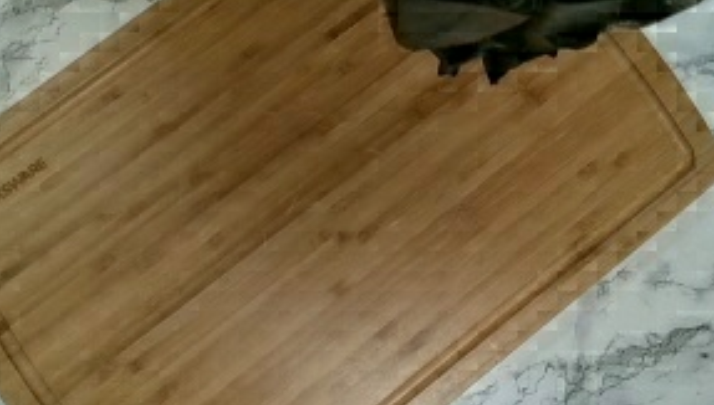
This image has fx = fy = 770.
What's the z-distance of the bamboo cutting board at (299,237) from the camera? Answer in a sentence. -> From the look of it, the bamboo cutting board at (299,237) is 17.4 inches from the camera.
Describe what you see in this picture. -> A wooden cutting board with a groove around its edge lies at an angle on a white, grey-veined marble-look surface, with a dark, jagged-edged object, probably part of the gripper, at the top of the view.
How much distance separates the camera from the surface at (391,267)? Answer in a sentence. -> Seen from the camera, the surface at (391,267) lies at a depth of 17.3 inches.
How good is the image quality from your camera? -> The image is soft and somewhat blocky, with visible compression artifacts.
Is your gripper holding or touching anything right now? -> I can't see anything held, only a dark, jagged-edged shape over the board that is probably part of the gripper, and I can't tell whether it is touching the board.
